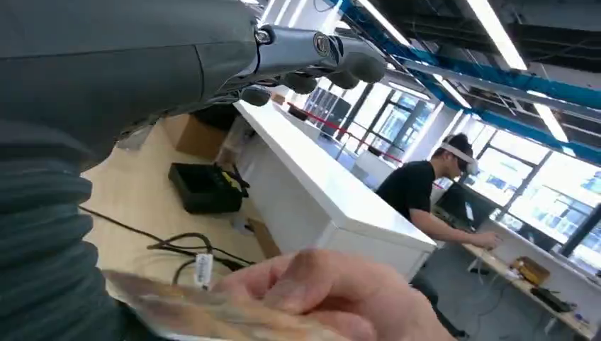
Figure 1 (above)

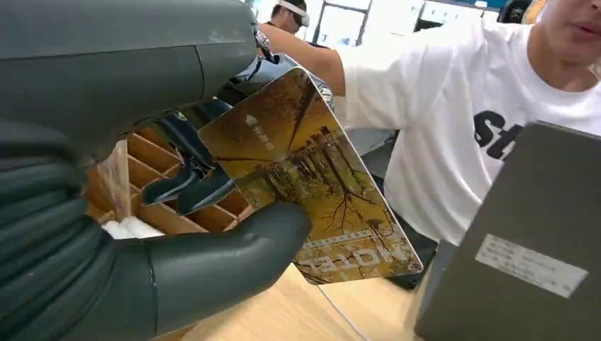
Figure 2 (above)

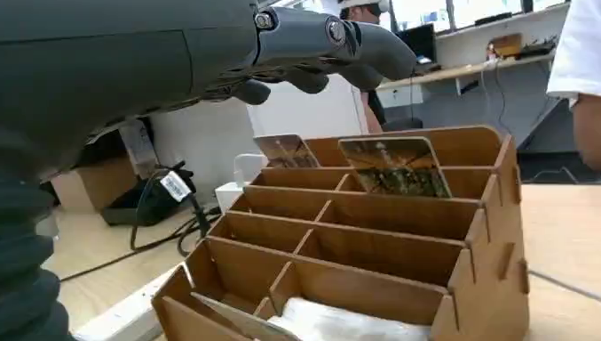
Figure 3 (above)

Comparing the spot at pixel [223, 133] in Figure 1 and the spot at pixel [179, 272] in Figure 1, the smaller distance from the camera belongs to the spot at pixel [179, 272] in Figure 1.
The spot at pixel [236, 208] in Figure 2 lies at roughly 29.0cm from the camera.
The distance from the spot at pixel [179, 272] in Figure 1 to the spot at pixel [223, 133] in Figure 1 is 41.3cm.
